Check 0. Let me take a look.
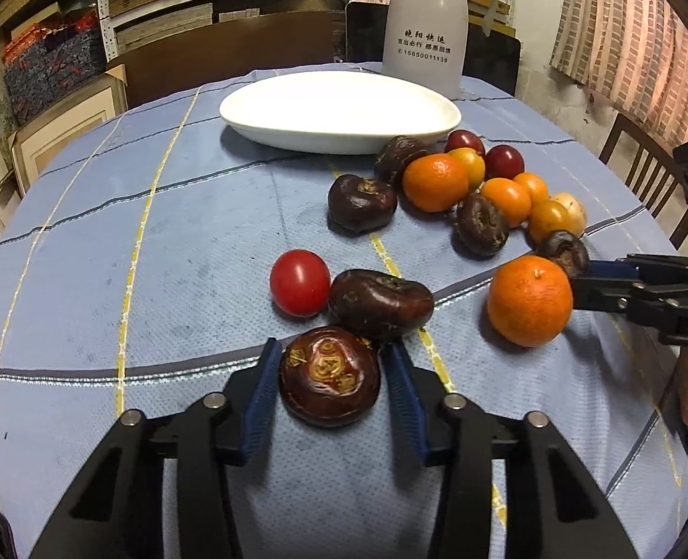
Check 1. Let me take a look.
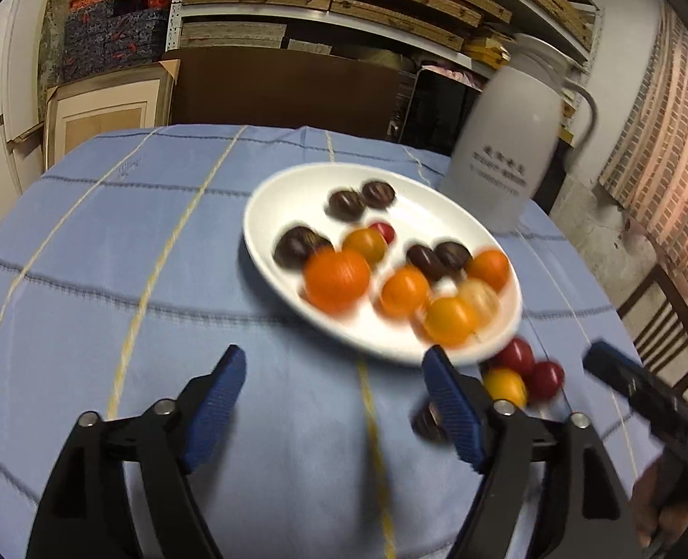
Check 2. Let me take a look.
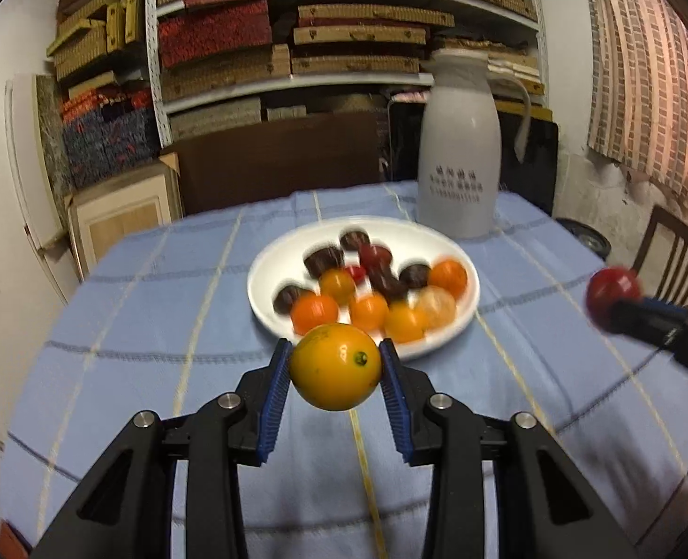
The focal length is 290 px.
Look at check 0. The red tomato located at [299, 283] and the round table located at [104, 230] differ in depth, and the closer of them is the red tomato.
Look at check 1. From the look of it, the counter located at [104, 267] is 0.180 metres from the camera.
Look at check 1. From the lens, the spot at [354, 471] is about 0.135 metres away.
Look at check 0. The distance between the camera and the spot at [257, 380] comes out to 0.091 metres.
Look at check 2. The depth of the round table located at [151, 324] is 0.303 metres.
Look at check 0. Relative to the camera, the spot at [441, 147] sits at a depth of 0.263 metres.
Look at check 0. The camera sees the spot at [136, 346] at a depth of 0.122 metres.
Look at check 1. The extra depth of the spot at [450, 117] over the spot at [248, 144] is 0.585 metres.
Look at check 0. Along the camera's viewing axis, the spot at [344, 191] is 0.167 metres out.
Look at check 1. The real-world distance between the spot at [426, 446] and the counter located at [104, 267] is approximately 0.278 metres.
